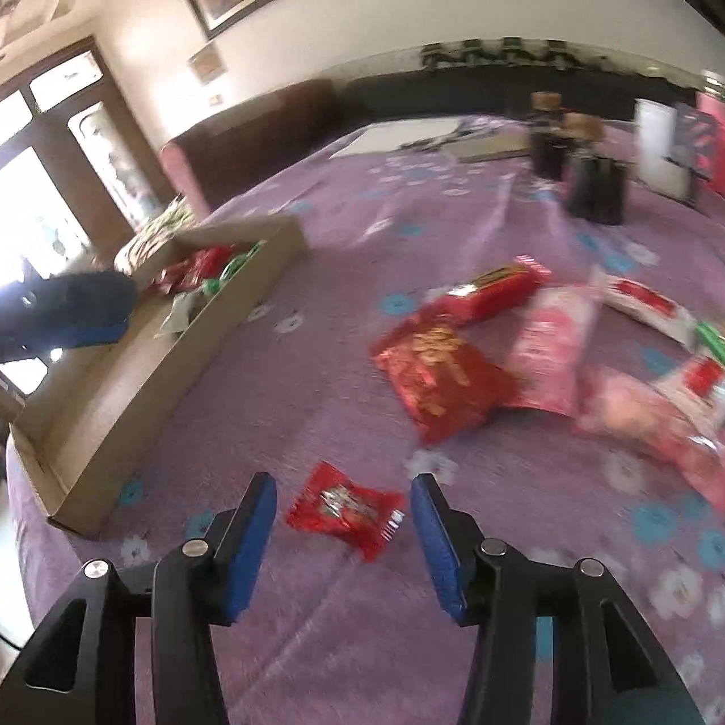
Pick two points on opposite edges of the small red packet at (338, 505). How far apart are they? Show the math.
Actual size ≈ 4.2 cm
Edge pixels: (302, 489), (395, 532)
Apparent size = √((395 - 302)² + (532 - 489)²) = 102 px
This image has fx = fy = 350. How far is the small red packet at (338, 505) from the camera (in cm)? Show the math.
Depth = focal length · actual size / apparent size = 350 · 4.2 / 102 = 14.4 cm
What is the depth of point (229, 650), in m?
0.117
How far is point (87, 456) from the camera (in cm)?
22.7
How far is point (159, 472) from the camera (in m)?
0.190
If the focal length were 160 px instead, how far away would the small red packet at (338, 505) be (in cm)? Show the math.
Depth = focal length · actual size / apparent size = 160 · 4.2 / 102 = 6.6 cm
